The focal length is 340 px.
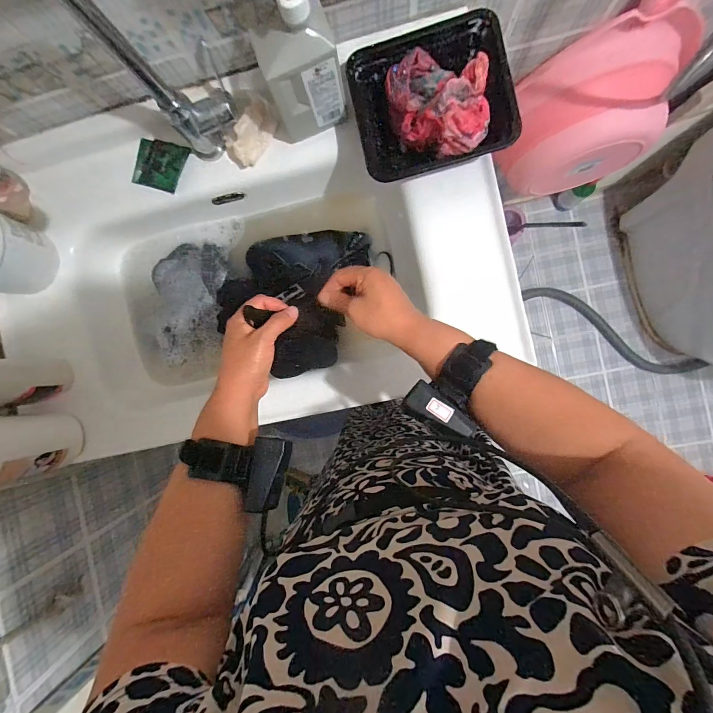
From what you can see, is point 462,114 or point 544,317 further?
point 544,317

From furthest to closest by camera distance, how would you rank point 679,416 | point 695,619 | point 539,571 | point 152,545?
point 679,416
point 152,545
point 539,571
point 695,619

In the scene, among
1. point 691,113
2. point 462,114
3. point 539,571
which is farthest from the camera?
point 691,113

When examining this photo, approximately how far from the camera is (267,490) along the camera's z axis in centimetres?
32.6

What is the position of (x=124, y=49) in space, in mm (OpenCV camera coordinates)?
(-237, -314, 352)

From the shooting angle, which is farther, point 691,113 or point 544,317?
point 544,317

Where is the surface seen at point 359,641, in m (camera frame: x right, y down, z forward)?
(0.001, 0.160, 0.194)

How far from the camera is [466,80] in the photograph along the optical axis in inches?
15.51

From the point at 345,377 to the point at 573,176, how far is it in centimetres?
70.0

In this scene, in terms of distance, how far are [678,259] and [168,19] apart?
1285mm

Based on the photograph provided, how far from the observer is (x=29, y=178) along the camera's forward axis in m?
0.517

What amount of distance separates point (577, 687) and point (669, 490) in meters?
0.147

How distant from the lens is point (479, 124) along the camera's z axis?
41.5 cm

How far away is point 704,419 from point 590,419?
1345 mm

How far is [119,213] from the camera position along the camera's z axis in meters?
0.569

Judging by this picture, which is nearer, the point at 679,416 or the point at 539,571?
the point at 539,571

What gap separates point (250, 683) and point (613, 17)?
87.4 centimetres

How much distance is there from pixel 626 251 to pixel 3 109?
1.579 m

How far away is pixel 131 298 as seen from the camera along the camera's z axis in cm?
63.0

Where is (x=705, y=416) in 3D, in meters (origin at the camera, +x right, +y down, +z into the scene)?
(1.189, 0.205, 1.175)

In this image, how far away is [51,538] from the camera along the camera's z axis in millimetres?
582

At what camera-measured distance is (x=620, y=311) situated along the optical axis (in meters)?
1.241

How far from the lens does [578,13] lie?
1.667ft
